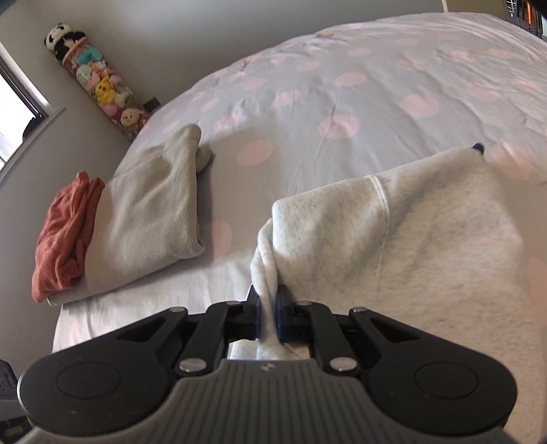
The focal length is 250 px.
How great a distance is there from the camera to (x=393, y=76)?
16.11 inches

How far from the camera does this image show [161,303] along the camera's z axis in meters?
0.340

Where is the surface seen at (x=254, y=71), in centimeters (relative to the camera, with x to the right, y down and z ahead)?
(-4.4, -51.6, 71.7)

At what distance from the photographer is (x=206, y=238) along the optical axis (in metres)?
0.369

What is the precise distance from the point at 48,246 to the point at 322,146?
22.32 inches

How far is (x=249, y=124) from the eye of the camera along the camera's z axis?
50.3 cm

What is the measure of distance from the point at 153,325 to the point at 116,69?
7.035 ft

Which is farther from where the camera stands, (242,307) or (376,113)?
(376,113)

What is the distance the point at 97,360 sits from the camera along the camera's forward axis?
4.9cm

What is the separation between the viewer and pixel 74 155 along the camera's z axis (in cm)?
127.6

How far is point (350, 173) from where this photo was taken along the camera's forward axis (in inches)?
12.69

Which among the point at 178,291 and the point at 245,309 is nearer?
the point at 245,309

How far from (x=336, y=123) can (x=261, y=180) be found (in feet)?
0.527

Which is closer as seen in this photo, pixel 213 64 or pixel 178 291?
pixel 178 291

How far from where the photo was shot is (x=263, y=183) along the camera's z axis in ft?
1.247

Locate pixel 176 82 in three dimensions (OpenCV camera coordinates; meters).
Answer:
(-0.685, -1.101, 1.594)

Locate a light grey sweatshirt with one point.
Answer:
[427, 245]

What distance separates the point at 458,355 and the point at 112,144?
6.908 feet
